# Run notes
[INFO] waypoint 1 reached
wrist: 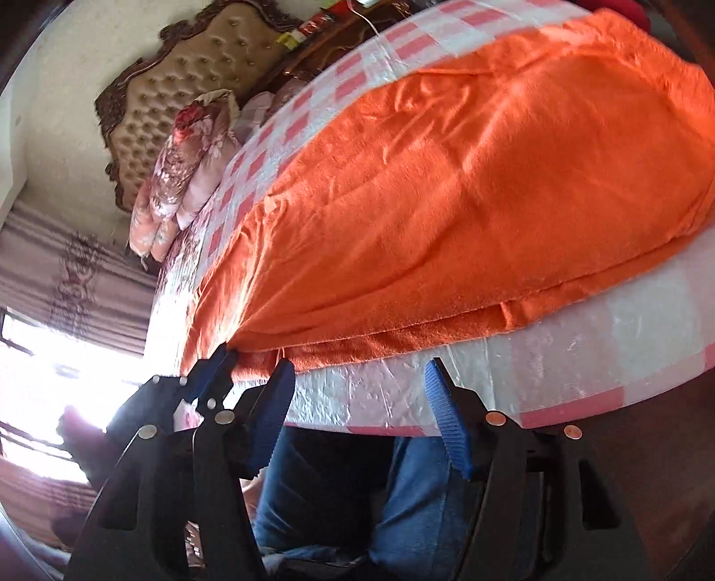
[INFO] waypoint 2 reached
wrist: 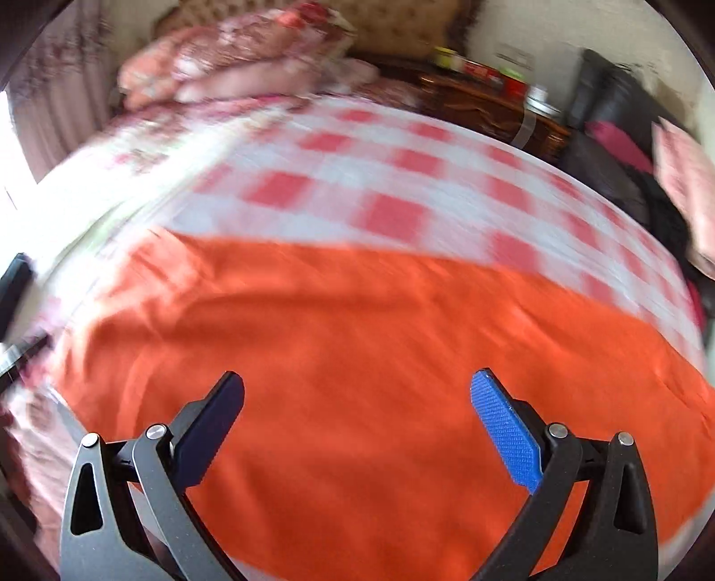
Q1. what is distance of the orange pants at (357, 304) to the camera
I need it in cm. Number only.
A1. 16.4

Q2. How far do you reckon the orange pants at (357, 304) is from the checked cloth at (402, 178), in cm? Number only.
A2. 15.6

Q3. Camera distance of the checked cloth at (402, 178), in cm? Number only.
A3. 25.3

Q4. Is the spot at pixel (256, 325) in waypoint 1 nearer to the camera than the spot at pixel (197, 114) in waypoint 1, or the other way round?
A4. spot at pixel (256, 325) in waypoint 1

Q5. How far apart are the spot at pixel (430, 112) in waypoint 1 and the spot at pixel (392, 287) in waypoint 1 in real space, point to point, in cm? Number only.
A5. 13.7

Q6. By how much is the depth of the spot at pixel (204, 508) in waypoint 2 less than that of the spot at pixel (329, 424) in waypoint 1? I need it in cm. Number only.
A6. 8.3

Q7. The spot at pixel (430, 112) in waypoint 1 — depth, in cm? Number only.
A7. 16.8

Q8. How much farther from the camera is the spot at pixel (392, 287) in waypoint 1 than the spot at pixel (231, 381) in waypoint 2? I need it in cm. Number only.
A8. 6.6

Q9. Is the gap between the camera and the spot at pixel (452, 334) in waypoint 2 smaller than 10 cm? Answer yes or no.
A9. No

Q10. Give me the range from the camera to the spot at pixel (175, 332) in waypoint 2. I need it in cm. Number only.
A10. 14.8

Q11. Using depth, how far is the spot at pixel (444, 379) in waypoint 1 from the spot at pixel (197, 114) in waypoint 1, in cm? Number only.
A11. 131.8

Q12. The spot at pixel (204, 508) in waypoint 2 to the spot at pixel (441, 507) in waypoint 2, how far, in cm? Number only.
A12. 12.4

